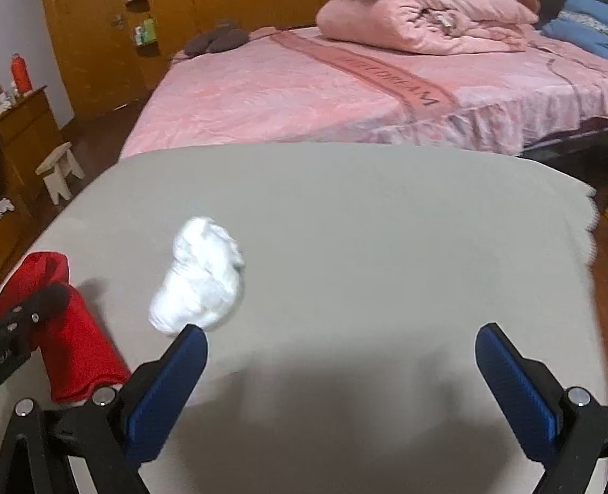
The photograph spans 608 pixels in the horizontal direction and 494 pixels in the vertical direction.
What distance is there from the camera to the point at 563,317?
0.501ft

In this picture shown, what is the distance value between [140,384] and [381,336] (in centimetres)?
13.0

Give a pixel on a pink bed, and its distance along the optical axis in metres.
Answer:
(368,95), 0.613 metres

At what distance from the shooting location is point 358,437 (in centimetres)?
13.5

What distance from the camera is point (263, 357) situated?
0.176m

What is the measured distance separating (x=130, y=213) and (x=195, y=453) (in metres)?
0.249

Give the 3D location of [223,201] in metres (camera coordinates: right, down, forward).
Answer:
(-0.073, -0.040, 0.287)

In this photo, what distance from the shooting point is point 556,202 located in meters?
0.226

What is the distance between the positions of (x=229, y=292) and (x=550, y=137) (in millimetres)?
985

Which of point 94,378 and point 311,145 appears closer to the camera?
point 94,378

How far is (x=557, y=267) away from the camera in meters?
0.179

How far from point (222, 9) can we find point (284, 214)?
9.779 feet

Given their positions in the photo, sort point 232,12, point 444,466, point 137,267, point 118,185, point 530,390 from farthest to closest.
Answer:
point 232,12 → point 118,185 → point 137,267 → point 444,466 → point 530,390

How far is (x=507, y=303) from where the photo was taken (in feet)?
0.555

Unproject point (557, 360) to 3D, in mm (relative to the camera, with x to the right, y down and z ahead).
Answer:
(139, 66, 136)

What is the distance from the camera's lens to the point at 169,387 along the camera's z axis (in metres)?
0.084

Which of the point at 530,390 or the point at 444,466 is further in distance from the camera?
the point at 444,466

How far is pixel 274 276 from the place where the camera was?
217mm
